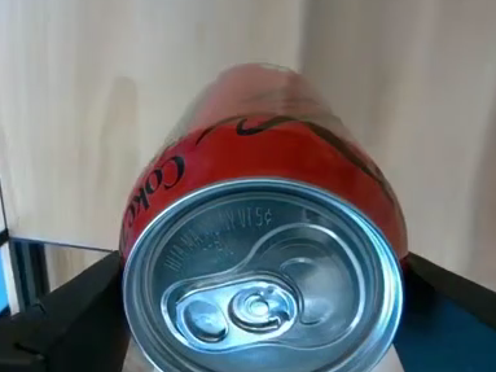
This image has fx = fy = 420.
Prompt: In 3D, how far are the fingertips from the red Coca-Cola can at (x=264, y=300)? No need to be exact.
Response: 3 cm

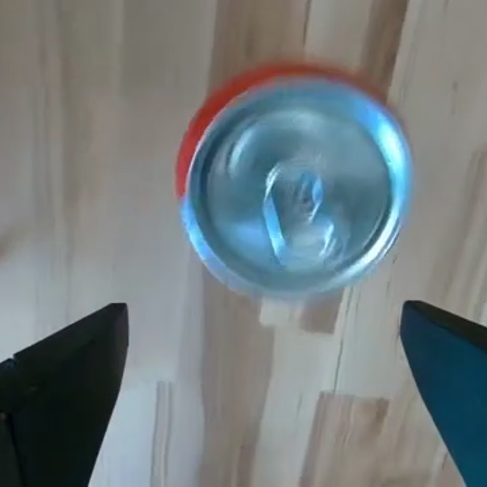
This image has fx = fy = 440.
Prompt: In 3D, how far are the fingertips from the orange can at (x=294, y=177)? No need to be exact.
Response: 4 cm

